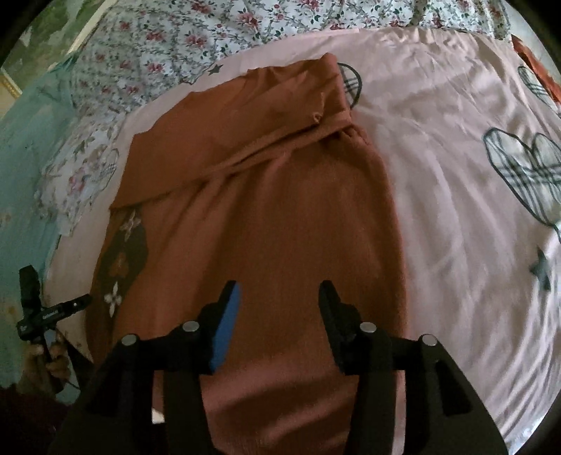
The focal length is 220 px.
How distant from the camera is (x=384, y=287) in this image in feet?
0.443

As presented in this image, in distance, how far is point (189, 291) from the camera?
212 mm

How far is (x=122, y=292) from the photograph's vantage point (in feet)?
0.817

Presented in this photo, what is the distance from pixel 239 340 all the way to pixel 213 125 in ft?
1.099

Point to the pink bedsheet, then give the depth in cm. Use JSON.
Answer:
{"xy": [438, 157], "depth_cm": 16.0}

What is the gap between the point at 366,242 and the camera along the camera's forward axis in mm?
157

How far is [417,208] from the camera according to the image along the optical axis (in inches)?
5.95

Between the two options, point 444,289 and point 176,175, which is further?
point 176,175

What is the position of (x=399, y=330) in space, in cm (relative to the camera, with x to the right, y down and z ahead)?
(7.8, 6.5, 11.2)

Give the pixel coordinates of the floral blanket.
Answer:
(168, 38)

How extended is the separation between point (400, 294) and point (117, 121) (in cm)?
84.1

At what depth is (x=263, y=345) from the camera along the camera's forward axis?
148 mm

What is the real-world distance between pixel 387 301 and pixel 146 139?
0.508m

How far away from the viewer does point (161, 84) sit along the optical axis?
0.449 metres

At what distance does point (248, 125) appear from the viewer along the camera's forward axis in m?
0.295

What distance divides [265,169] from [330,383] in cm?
21.8

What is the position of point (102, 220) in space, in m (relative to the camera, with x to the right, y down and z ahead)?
(-0.407, -0.022, 0.376)

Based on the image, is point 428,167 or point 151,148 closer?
point 428,167

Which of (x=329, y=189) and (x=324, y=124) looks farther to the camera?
(x=324, y=124)
